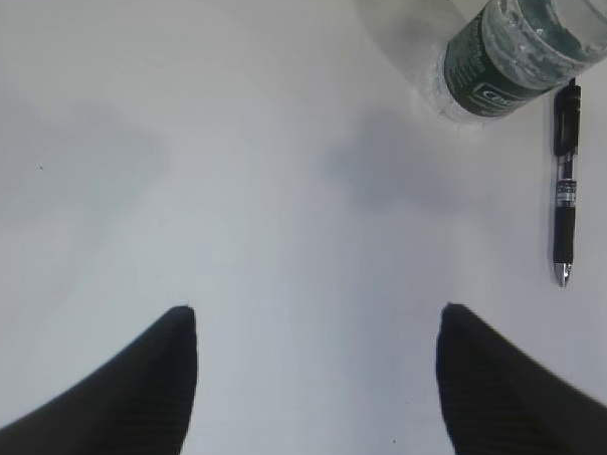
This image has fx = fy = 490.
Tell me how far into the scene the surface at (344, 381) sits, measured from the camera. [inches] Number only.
12.6
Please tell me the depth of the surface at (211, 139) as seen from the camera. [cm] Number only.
32.1
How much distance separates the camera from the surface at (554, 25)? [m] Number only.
0.219
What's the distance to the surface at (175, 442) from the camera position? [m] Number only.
0.105
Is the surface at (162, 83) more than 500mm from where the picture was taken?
Nope
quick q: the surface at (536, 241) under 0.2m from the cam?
Nope
